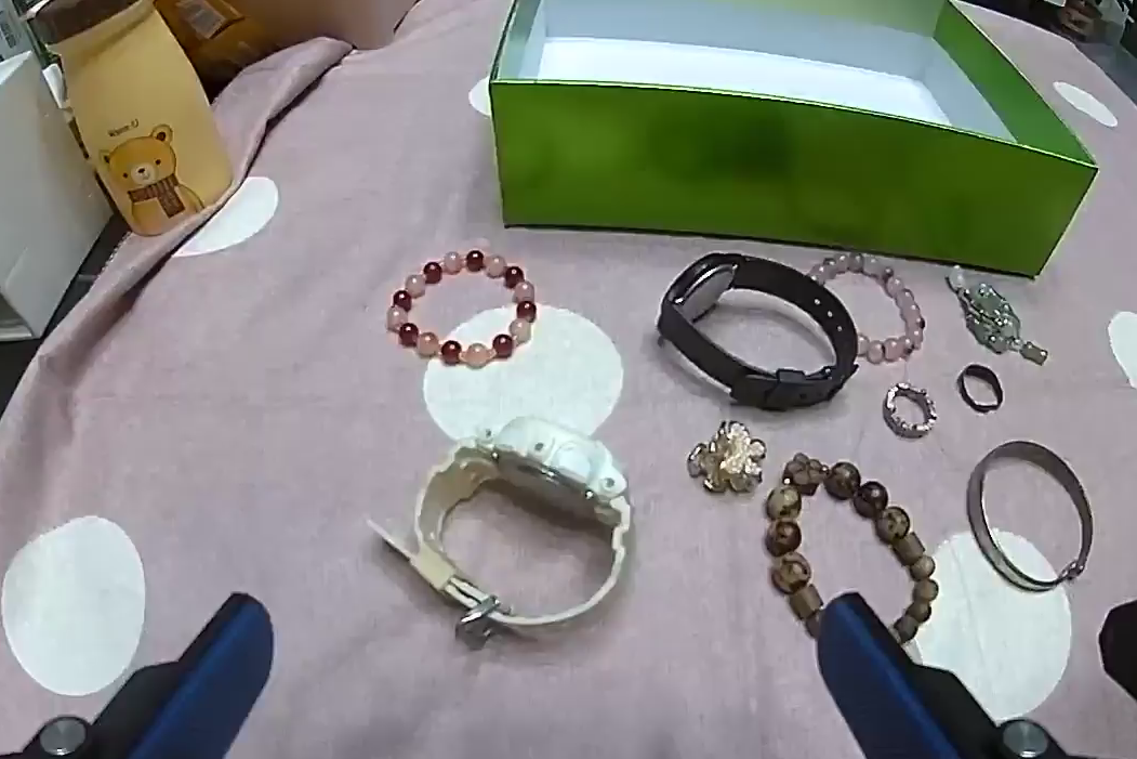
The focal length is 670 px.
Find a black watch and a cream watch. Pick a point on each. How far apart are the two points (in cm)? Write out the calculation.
Black watch: pixel (755, 388), depth ≈ 22.1 cm
Cream watch: pixel (551, 466), depth ≈ 17.6 cm
Difference in the image plane ≈ 7.4 cm
Depth difference = 22.1 − 17.6 = 4.5 cm
Distance = √(difference in the image plane² + depth difference²) = √(7.4² + 4.5²) = 8.7 cm
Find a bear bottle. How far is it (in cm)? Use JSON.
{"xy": [142, 114], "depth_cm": 25.3}
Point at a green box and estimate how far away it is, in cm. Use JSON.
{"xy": [845, 108], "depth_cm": 21.7}
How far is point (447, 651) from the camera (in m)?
0.186
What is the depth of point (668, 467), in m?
0.219
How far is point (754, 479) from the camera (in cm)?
20.7
